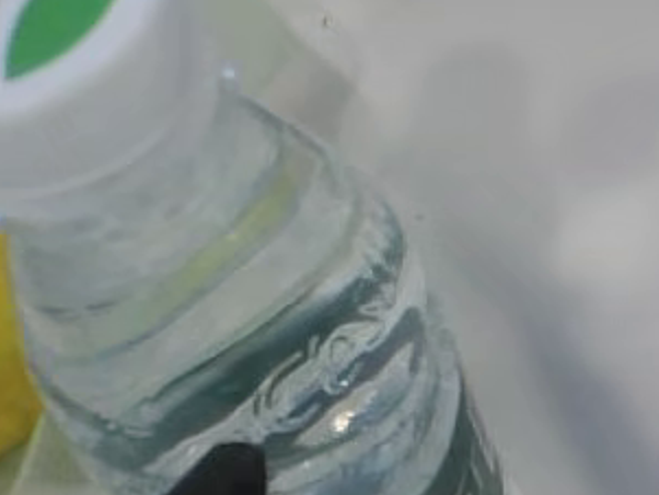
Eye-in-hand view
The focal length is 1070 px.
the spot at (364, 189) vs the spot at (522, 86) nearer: The spot at (364, 189).
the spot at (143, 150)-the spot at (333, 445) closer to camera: The spot at (143, 150).
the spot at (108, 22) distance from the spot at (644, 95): 0.229 m.
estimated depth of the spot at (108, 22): 0.107 m.
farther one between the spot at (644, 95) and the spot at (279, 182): The spot at (644, 95).
